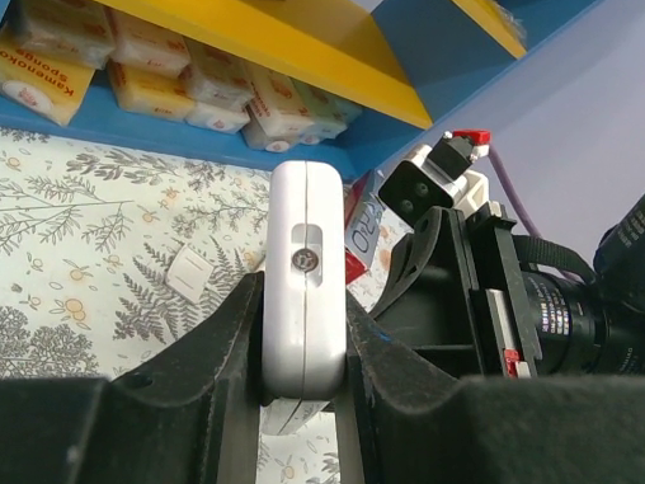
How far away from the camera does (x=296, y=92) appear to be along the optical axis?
579 millimetres

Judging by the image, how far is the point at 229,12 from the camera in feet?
1.29

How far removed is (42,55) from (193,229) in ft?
0.59

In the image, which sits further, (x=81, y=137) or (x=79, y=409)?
(x=81, y=137)

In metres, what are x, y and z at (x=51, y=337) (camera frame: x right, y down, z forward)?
(-0.173, 0.061, 0.310)

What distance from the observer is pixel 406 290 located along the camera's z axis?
9.14 inches

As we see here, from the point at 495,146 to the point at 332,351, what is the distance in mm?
720

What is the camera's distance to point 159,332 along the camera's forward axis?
370 millimetres

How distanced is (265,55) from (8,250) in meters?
0.24

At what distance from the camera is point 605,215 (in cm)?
66.5

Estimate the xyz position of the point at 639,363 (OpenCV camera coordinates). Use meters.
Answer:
(0.164, 0.063, 0.261)

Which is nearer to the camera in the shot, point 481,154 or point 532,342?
point 532,342

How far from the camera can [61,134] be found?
0.39 meters

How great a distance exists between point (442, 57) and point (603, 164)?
0.843 ft

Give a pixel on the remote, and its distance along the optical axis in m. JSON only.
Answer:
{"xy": [305, 261], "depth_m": 0.102}

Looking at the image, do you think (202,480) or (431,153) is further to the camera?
(431,153)

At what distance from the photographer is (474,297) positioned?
230 mm

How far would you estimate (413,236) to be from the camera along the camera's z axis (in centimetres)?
27.5
